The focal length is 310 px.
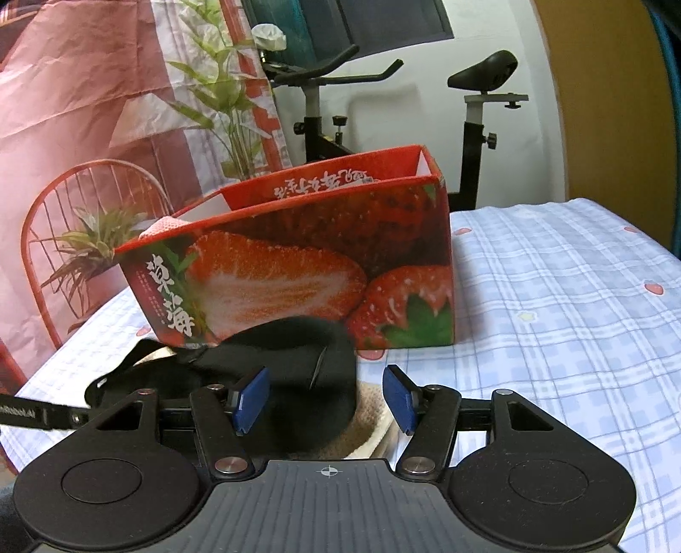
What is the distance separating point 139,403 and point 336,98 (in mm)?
1490

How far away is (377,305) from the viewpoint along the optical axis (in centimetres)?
22.7

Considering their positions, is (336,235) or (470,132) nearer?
(336,235)

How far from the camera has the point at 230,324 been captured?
0.902 ft

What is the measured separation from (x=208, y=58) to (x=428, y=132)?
87.7 cm

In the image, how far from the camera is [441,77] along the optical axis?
0.968 metres

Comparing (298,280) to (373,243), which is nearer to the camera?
(373,243)

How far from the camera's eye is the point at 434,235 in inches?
7.42

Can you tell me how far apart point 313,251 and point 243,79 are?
3.180ft

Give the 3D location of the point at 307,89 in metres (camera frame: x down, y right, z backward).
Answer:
(-0.766, -0.067, -0.991)

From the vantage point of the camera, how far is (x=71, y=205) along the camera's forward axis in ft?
1.659

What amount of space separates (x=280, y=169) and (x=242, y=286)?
36.18 inches

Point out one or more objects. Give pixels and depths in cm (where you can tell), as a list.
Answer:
- black cloth (298,361)
- strawberry box (298,263): 22.3 cm

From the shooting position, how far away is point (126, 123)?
575 millimetres

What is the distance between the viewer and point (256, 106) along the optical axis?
91.1cm

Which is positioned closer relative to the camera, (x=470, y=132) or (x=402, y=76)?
(x=470, y=132)

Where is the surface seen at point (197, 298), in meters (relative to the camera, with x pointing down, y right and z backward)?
(0.001, -0.115, -0.269)

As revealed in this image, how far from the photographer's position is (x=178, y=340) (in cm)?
31.2
